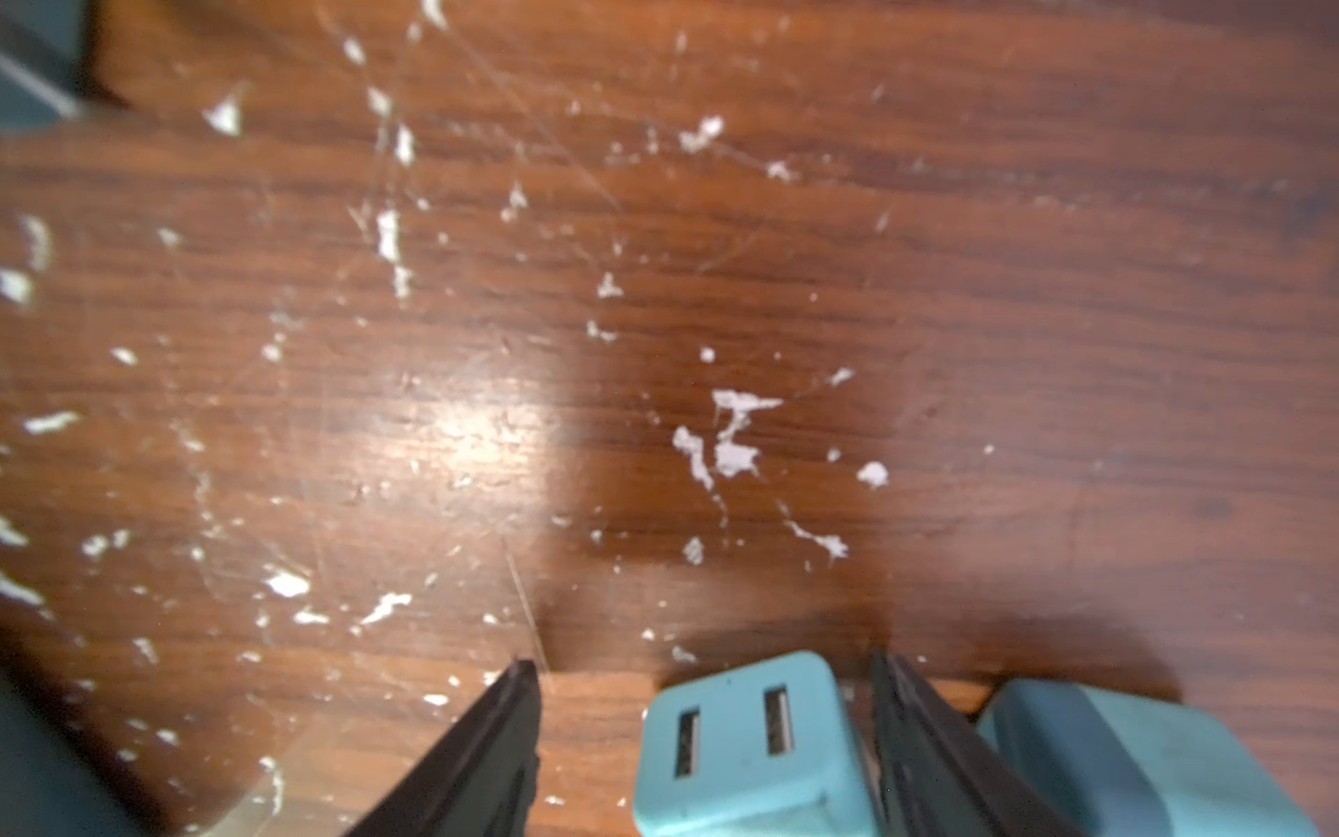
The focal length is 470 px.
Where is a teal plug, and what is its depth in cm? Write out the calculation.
Location: (750, 745)
Edge pixels: (642, 744), (859, 744)
Apparent size = 859 - 642 = 217 px
Actual size ≈ 4.1 cm
Depth = focal length * actual size / apparent size = 470 * 4.1 / 217 = 8.9 cm
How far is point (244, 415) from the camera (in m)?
0.080
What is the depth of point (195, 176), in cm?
6.5
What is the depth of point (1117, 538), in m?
0.086
